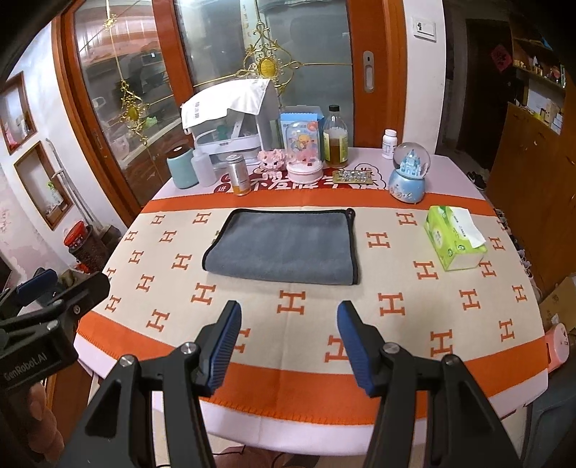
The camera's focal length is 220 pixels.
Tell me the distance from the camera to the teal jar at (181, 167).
The depth is 633 mm.

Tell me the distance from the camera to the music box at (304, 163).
The depth is 594 mm.

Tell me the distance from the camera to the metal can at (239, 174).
The depth is 564 mm.

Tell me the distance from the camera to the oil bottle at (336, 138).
The depth is 577 mm.

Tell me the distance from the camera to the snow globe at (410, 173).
The depth is 467 mm.

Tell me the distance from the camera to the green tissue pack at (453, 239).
The depth is 337 mm.

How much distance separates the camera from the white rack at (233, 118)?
Looks like 601 mm.

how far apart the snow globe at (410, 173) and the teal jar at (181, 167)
Somewhere around 682 mm.

